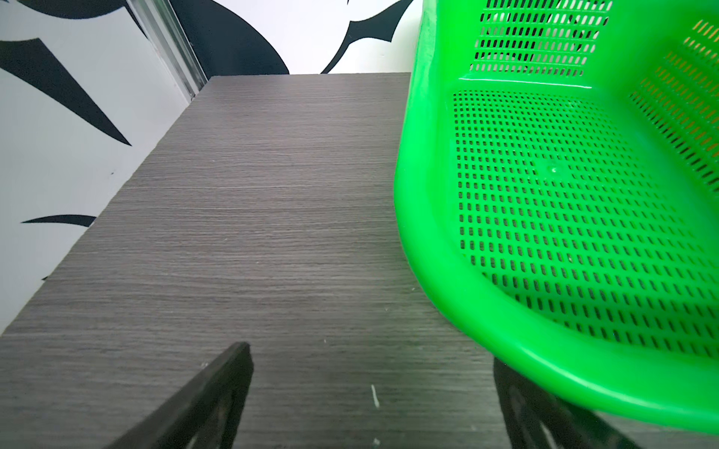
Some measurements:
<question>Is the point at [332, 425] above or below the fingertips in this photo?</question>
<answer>below</answer>
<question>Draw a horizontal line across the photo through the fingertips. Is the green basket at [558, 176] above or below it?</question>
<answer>above</answer>
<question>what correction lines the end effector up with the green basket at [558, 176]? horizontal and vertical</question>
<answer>right: 16.7 centimeters, up: 1.8 centimeters</answer>
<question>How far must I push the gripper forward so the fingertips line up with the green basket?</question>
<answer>approximately 14.7 centimeters</answer>
